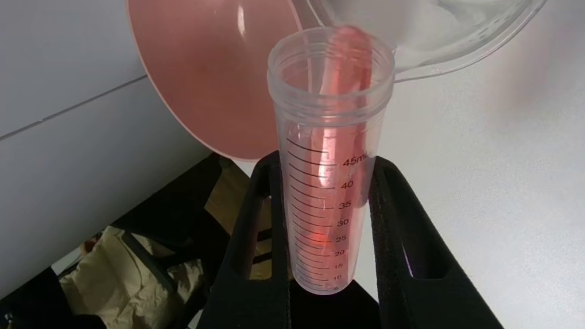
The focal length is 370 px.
Q: The surface at (39, 69) or the surface at (488, 202), which one's closer?
[A] the surface at (39, 69)
[B] the surface at (488, 202)
A: B
Q: Tell me which of the surface at (479, 115) and the surface at (319, 198) sits nearer to the lens.
[A] the surface at (319, 198)
[B] the surface at (479, 115)
A: A
Q: I want to know how far the surface at (441, 163) is from the surface at (39, 69).
[A] 33 cm
[B] 59 cm
A: A
Q: How much distance separates the camera from the surface at (197, 39)?
[A] 28 cm
[B] 17 cm
[C] 48 cm
A: A
Q: Say the depth of the surface at (441, 163).
[A] 12 cm
[B] 125 cm
[C] 57 cm
[D] 26 cm
A: D
Q: In this picture, how far from the camera is the surface at (478, 247)?
[A] 98 cm
[B] 52 cm
[C] 28 cm
[D] 184 cm
A: C
Q: What's the as-the-crow-flies distance from the surface at (197, 39) to the surface at (488, 202)?
[A] 52 cm
[B] 24 cm
A: B
